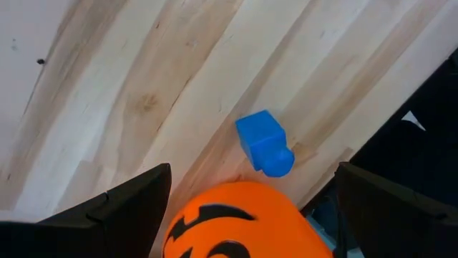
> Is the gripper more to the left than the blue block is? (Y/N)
Y
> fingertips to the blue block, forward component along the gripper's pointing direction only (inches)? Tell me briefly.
Looks like 3 inches.
